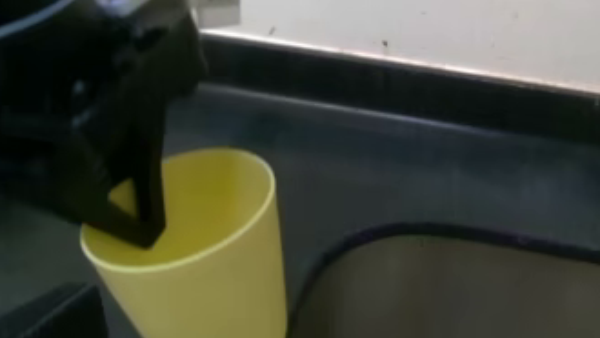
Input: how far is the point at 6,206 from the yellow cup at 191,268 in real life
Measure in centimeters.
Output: 22.6 centimeters.
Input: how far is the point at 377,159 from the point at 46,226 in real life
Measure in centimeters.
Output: 21.9 centimeters.
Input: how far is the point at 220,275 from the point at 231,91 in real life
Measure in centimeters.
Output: 33.3 centimeters.
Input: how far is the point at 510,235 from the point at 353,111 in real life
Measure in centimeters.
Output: 19.1 centimeters.
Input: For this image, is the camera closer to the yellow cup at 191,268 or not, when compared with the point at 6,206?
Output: Yes.
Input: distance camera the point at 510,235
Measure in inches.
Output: 14.6 inches.
